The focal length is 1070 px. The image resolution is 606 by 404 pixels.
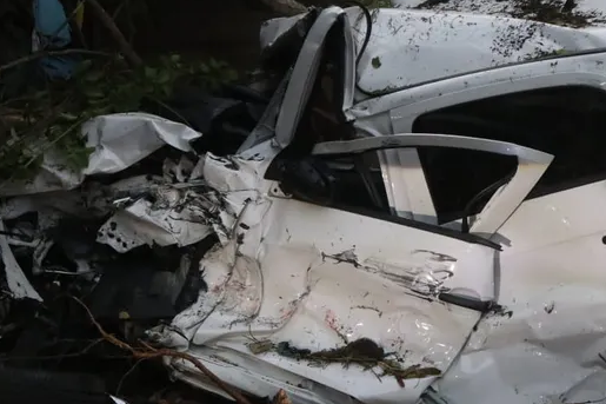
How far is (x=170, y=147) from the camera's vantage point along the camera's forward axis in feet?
14.9

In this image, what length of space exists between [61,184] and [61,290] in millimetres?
435

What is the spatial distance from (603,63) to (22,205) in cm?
239

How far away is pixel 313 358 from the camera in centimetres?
410

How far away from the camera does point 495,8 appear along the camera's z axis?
477 centimetres

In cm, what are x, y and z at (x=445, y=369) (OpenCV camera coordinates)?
(53, 63, 400)

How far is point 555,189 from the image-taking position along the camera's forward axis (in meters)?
3.99

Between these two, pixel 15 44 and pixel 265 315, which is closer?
pixel 265 315

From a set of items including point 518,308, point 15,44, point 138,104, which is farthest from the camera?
point 15,44

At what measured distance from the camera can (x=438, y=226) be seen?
13.3 ft

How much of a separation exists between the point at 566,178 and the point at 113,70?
246cm

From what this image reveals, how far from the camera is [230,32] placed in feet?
31.9

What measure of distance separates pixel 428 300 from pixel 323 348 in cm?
45

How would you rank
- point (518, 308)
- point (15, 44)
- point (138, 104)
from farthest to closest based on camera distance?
1. point (15, 44)
2. point (138, 104)
3. point (518, 308)

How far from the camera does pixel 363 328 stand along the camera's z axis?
4.10 m

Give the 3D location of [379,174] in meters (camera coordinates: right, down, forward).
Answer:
(0.29, -0.10, 4.13)

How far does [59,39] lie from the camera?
6.29 m

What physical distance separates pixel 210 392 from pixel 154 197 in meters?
0.81

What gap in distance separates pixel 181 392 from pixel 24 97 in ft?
5.94

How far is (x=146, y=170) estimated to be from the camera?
453cm

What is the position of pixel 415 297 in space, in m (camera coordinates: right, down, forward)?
(0.43, 0.36, 4.04)

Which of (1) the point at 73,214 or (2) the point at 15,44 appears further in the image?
(2) the point at 15,44
